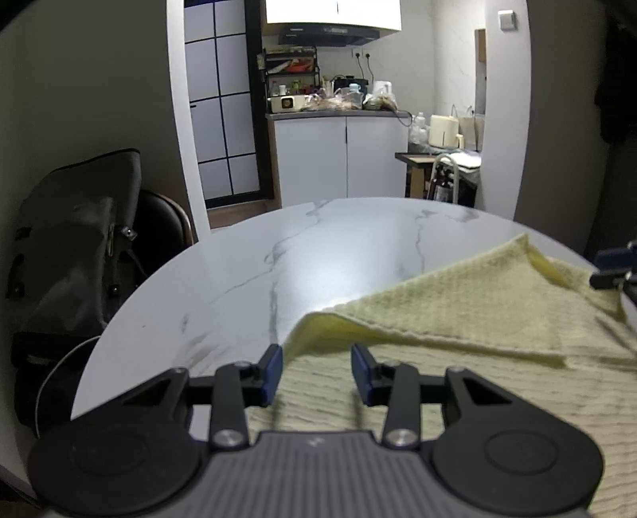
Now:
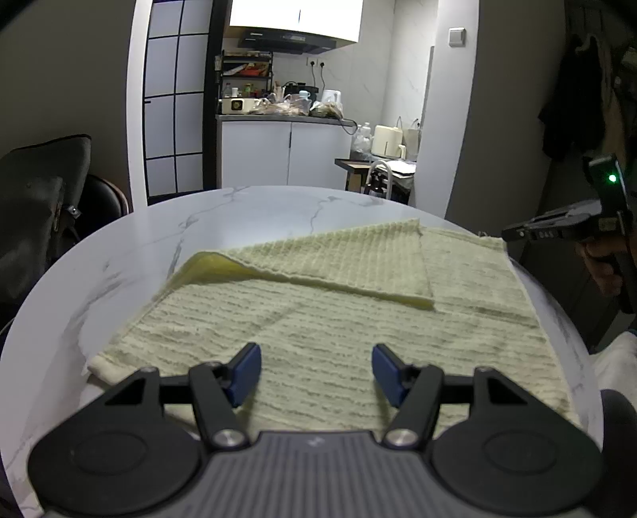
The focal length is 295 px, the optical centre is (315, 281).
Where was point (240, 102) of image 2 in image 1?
[290, 99]
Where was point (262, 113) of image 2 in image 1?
[314, 110]
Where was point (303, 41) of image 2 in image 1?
[345, 33]
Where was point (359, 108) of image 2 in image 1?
[410, 97]
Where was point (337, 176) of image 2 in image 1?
[397, 171]
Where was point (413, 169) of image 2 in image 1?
[478, 163]
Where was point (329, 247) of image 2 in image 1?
[452, 289]
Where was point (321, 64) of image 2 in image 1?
[367, 55]
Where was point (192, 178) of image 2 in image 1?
[247, 179]
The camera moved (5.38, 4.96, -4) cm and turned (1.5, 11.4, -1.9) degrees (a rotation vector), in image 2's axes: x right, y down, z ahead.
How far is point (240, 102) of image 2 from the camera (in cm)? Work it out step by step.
Match in image 1: (290, 99)
Lens distortion: too large to triangulate
Depth ≈ 166.7 cm
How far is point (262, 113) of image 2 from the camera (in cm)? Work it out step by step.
Match in image 1: (314, 110)
Lens distortion: too large to triangulate
Depth ≈ 172.4 cm
